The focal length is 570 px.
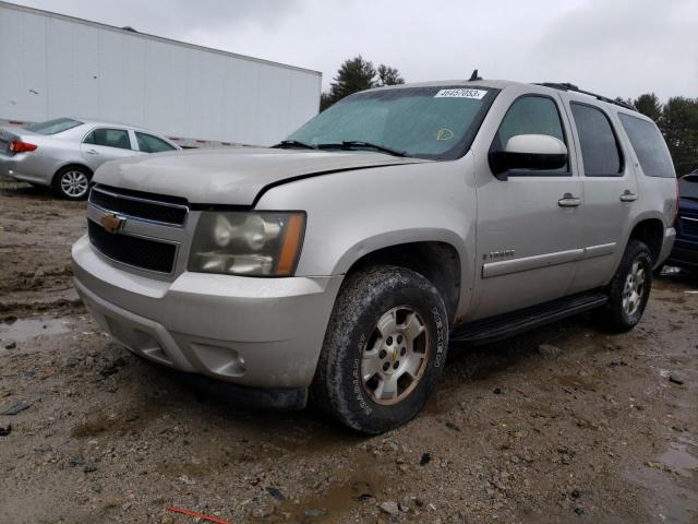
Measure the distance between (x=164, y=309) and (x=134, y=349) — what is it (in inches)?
17.2

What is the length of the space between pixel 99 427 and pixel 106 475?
392mm

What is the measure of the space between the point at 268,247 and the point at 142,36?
41.4 feet

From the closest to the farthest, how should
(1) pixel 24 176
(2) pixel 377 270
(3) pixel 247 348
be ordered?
(3) pixel 247 348
(2) pixel 377 270
(1) pixel 24 176

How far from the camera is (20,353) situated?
10.9 ft

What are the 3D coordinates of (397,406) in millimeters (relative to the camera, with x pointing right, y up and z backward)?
(226, -674, -2650)

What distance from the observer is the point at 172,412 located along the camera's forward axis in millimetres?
2729

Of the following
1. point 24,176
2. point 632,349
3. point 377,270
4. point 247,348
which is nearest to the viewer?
point 247,348

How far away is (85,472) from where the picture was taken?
2219 mm

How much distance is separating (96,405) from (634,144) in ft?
13.7

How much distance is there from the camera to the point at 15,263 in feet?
17.0

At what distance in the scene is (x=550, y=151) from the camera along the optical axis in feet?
9.65

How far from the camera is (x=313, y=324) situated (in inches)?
87.6

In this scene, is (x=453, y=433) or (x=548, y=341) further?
(x=548, y=341)

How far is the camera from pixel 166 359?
2367 millimetres

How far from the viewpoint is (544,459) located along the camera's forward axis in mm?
2574

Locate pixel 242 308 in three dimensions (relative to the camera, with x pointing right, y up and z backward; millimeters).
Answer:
(-392, -171, -2092)

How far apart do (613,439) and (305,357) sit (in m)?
1.67

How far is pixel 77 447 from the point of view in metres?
2.38

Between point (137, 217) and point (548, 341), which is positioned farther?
point (548, 341)

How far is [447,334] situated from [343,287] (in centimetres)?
68

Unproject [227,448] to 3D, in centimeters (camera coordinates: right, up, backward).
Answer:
(-53, -81, -246)

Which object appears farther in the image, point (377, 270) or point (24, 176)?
point (24, 176)
